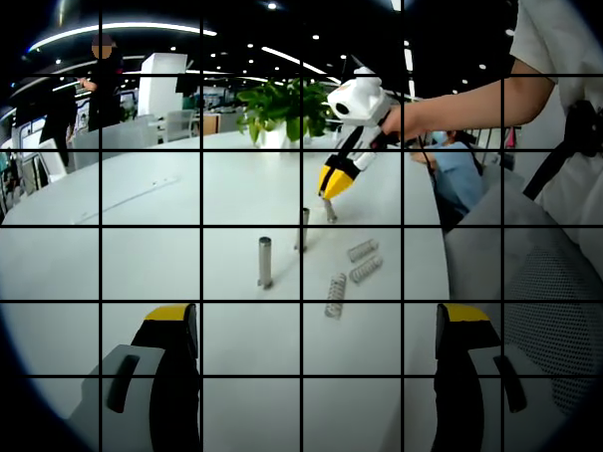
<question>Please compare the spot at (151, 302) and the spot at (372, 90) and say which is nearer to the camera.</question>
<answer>The spot at (151, 302) is in front.</answer>
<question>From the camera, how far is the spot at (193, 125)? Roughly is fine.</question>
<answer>About 2.75 meters.</answer>
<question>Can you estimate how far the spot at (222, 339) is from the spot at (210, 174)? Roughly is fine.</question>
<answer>Somewhere around 0.44 meters.</answer>
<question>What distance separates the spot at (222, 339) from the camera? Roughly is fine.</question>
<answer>0.16 meters.</answer>
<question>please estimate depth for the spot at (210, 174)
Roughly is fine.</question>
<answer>It's 0.50 meters away.</answer>
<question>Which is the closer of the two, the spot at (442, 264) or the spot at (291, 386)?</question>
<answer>The spot at (291, 386).</answer>
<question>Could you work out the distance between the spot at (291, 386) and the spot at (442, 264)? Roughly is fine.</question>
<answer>Around 0.28 meters, point to point.</answer>
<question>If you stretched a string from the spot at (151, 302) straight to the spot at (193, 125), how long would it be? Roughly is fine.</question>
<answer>Estimated: 3.43 meters.</answer>
